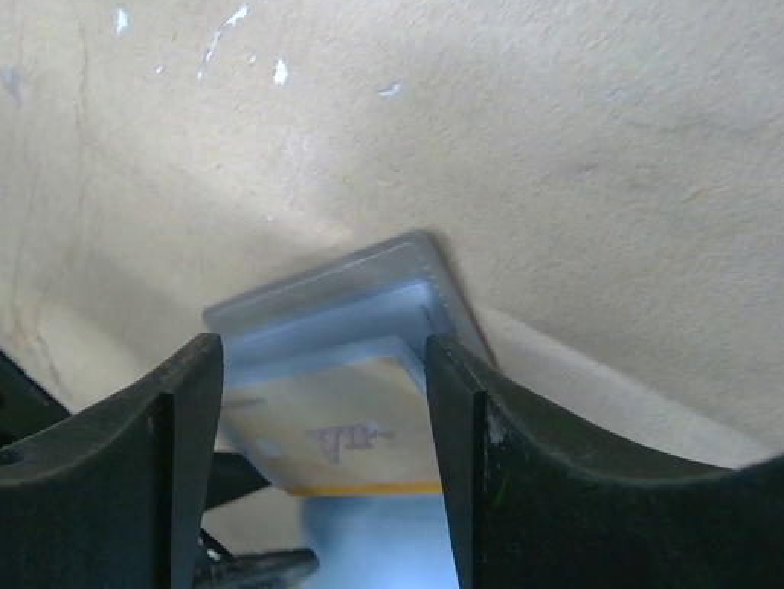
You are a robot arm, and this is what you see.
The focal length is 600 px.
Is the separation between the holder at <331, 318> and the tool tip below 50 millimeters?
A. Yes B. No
A

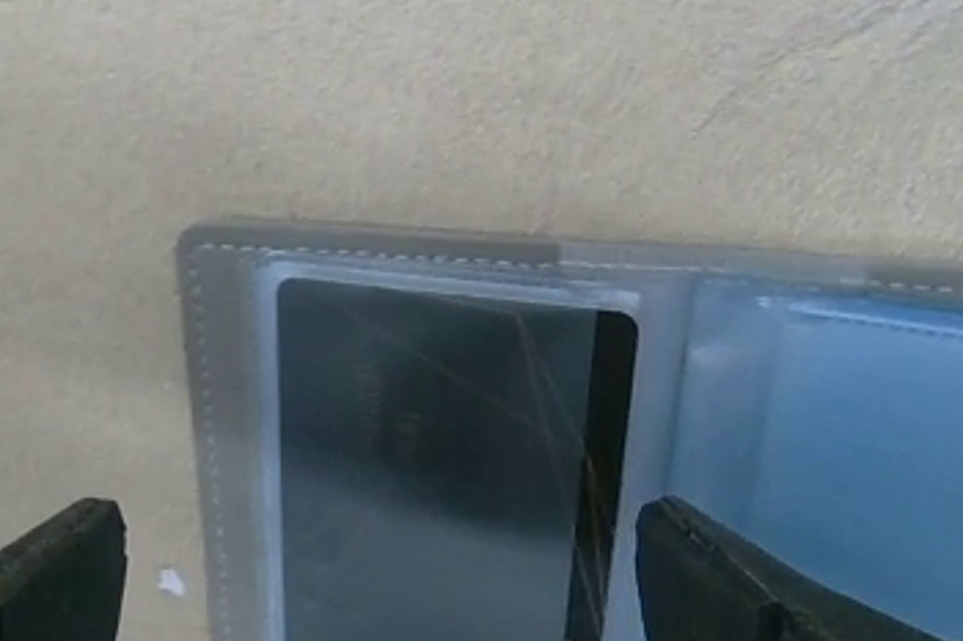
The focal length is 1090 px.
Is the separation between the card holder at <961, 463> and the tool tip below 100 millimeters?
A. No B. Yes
B

